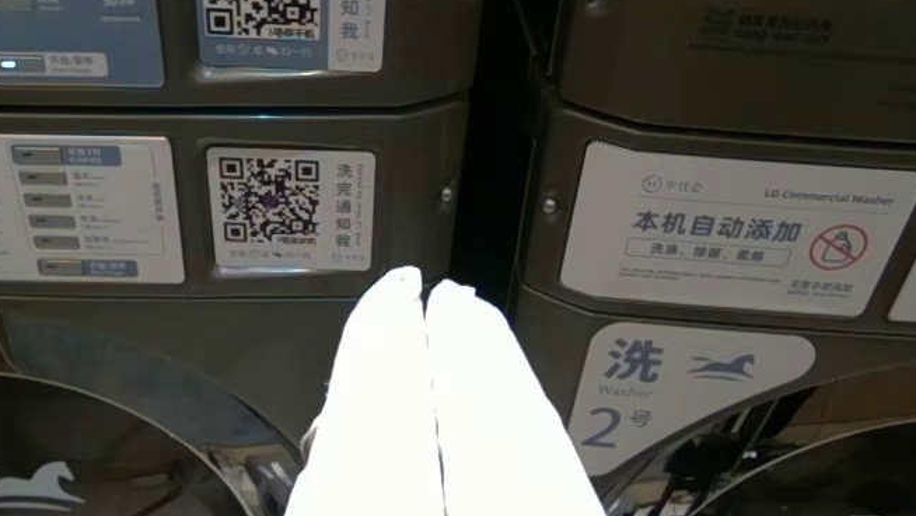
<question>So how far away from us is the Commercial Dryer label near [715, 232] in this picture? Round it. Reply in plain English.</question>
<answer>In this image, the depth of the Commercial Dryer label near [715, 232] is roughly 56 cm.</answer>
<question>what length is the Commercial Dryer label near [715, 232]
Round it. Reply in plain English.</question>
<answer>The real-world length of the Commercial Dryer label near [715, 232] comes to approximately 19 cm.</answer>
